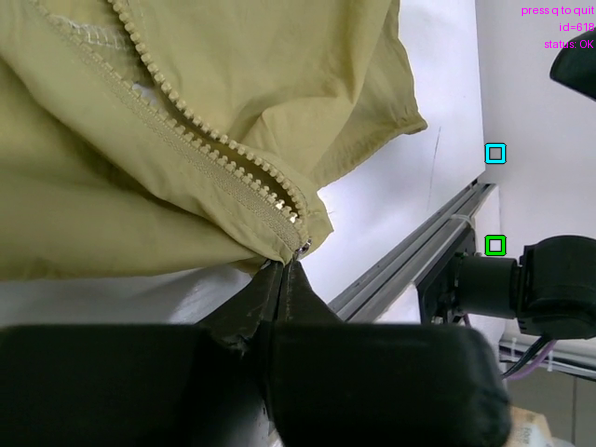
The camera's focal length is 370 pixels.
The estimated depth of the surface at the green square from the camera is 61 cm.
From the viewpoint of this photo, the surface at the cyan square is 61 cm away.
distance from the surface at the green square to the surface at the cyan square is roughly 15 cm
